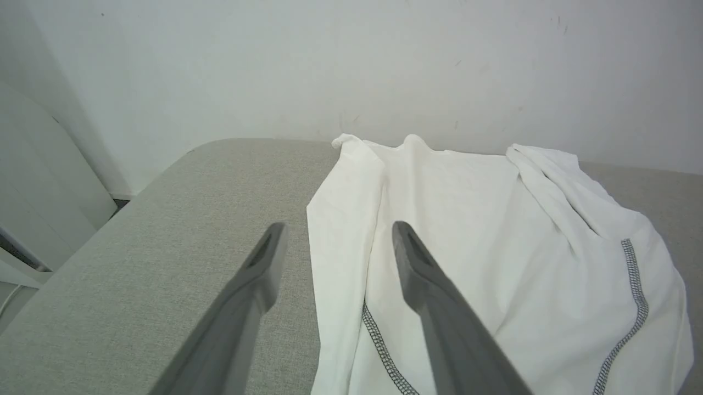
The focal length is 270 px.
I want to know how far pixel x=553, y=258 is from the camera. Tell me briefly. Maybe 288 millimetres.
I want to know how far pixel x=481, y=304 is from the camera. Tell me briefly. Maybe 245 millimetres.
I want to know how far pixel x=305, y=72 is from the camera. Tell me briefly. Maybe 588 millimetres.
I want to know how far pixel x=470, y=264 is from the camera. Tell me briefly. Maybe 278 millimetres.
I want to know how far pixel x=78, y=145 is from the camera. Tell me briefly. Maybe 816 millimetres.
